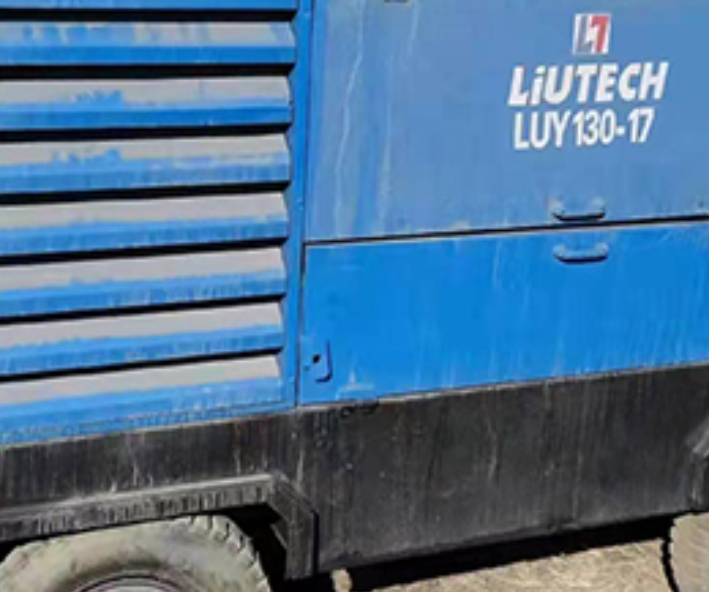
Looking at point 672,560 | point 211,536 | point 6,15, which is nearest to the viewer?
point 6,15

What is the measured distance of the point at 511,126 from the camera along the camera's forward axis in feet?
12.0

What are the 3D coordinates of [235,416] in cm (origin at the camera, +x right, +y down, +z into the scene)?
(-32, 32, 360)

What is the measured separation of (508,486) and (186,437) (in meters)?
1.04

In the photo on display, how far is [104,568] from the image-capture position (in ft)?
11.9

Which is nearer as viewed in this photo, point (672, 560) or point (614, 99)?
point (614, 99)

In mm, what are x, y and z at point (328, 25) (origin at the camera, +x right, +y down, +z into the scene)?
(-70, -715, 3391)

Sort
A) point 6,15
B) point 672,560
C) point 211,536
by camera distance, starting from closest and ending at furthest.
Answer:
point 6,15, point 211,536, point 672,560

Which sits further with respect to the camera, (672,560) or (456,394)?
(672,560)

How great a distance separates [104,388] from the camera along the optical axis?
3.47 m

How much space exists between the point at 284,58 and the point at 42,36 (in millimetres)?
620

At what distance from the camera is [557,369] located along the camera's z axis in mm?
3949

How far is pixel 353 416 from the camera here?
12.3 feet

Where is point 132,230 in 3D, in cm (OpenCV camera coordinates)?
(-57, -17, 336)

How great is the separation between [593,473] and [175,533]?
51.6 inches

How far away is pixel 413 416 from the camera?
383 cm

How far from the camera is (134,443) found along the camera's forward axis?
352 centimetres

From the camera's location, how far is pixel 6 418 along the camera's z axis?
3375 mm

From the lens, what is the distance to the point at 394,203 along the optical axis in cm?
359

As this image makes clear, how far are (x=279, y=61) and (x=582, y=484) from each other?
1.67 meters

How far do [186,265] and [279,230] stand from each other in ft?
0.85

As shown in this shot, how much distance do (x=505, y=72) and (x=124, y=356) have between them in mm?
1295

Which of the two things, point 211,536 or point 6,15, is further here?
point 211,536
